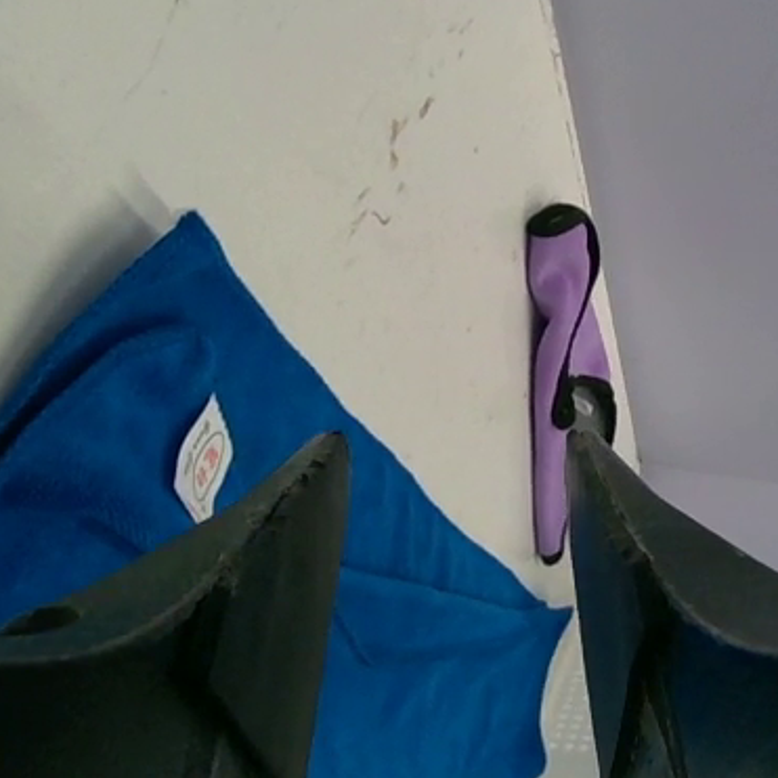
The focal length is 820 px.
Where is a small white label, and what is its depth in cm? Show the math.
Pixel: (208, 451)
Endpoints: (187, 506), (221, 412)
Span in the image = √((221 - 187)² + (506 - 412)²) = 100 px
Physical span ≈ 3.1 cm
Distance = focal length · physical span / span in the image = 820 · 3.1 / 100 = 25.4 cm
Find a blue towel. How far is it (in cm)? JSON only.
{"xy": [441, 646], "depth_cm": 45.7}
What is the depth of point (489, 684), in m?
0.547
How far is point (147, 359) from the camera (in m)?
0.228
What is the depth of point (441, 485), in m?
0.452
